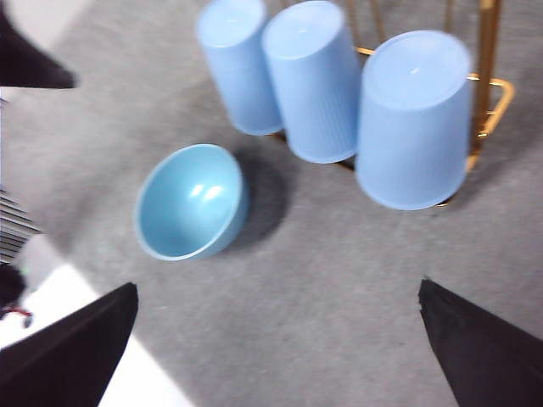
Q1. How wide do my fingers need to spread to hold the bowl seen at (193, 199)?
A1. around 4.7 inches

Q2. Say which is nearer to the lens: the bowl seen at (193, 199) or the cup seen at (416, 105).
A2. the cup

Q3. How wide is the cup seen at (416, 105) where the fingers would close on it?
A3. around 2.6 inches

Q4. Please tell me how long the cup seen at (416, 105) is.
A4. around 4.9 inches

